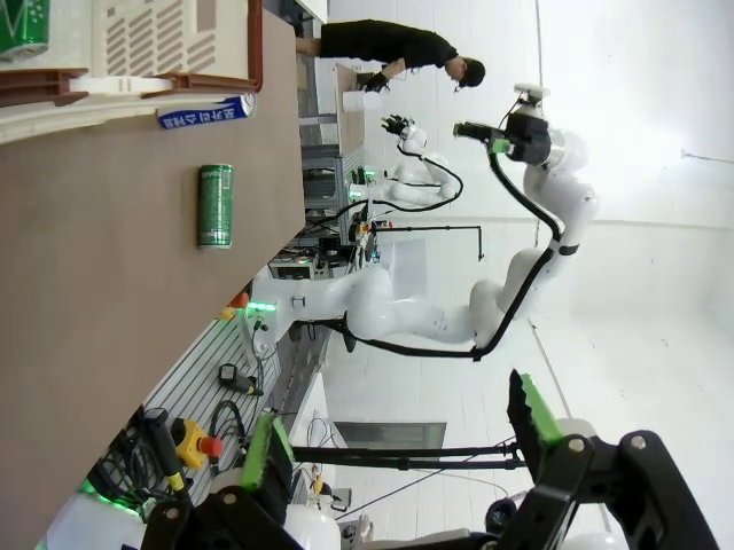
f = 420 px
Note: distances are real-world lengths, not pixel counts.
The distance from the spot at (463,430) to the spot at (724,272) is 3.77 m.
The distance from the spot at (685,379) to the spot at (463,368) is 2.25 m.
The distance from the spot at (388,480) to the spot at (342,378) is 1.46 m.
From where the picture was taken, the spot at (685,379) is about 3.03 m away.
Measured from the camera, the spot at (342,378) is 4.03 m away.
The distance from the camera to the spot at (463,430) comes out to 3.19 m.
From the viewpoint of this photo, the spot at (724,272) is 3.65 m away.
